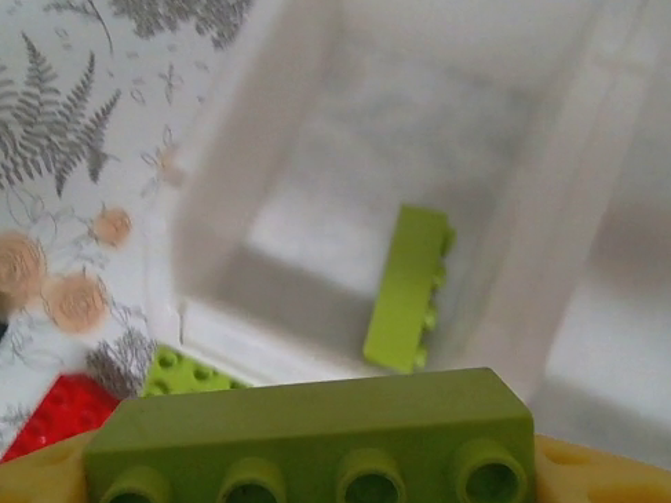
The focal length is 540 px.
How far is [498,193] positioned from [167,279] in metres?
0.148

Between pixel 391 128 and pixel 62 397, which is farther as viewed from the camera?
pixel 391 128

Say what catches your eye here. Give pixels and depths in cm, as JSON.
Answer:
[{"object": "lime-green studded plastic brick", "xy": [310, 456], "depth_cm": 7.1}, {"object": "white three-compartment plastic tray", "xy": [237, 167], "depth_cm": 20.7}]

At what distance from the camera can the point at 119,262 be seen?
252 mm

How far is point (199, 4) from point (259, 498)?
269 mm

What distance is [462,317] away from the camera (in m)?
0.191

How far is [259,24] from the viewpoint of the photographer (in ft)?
0.608

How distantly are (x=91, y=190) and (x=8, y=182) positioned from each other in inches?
1.80

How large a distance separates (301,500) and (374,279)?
17.1 centimetres

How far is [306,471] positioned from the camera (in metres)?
0.072

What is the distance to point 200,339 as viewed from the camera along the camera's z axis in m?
0.204

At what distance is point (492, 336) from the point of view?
0.159 metres

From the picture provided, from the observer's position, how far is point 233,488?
0.226 ft

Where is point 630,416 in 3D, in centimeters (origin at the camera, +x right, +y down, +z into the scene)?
(12.0, 6.8, 22.4)

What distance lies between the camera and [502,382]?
8.3 cm

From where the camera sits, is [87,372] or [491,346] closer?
[491,346]

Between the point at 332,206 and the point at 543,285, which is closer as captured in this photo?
the point at 543,285

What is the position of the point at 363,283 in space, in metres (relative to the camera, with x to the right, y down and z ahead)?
(0.012, 0.014, 0.241)
